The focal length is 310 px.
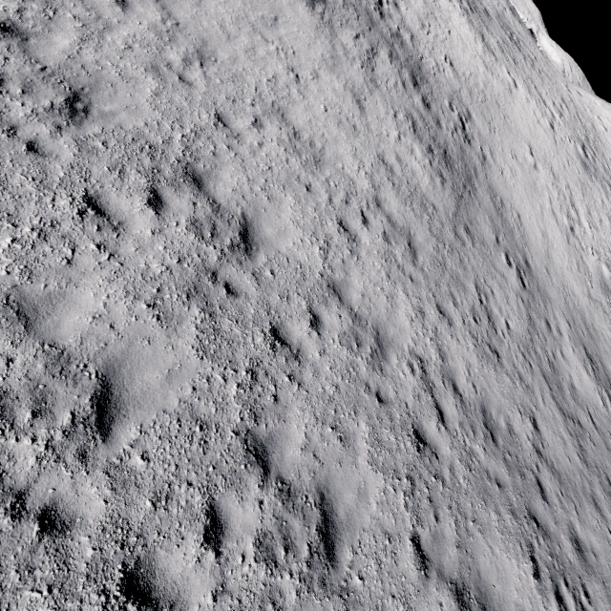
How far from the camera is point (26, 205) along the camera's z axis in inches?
193

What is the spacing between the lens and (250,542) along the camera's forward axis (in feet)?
15.1

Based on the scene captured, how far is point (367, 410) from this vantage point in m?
6.66

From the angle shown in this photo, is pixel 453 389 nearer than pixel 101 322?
No

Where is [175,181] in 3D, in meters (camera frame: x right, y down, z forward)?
(-2.78, -2.64, 6.52)

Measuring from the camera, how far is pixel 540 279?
14797 mm

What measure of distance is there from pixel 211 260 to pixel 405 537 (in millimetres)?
6623

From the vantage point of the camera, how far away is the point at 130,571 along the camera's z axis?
151 inches

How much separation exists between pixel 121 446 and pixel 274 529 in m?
2.67

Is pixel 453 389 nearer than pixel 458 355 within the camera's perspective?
Yes

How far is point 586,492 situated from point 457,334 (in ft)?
21.6

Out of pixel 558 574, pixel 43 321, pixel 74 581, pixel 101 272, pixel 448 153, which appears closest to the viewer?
pixel 74 581

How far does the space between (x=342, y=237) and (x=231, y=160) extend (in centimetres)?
344

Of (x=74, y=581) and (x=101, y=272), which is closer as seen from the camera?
(x=74, y=581)

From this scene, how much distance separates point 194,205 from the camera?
652 centimetres

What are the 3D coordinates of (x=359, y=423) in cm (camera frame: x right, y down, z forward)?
(113, 248, 642)

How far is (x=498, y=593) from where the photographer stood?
6.43 meters

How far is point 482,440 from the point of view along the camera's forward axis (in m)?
8.17

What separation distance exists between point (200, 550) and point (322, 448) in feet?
8.05

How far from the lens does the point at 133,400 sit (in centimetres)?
458

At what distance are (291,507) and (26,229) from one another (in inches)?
243

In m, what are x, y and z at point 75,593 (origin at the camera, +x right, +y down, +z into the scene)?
(-2.66, 3.34, 3.54)

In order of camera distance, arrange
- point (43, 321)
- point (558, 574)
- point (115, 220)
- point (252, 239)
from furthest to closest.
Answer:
point (558, 574) → point (252, 239) → point (115, 220) → point (43, 321)
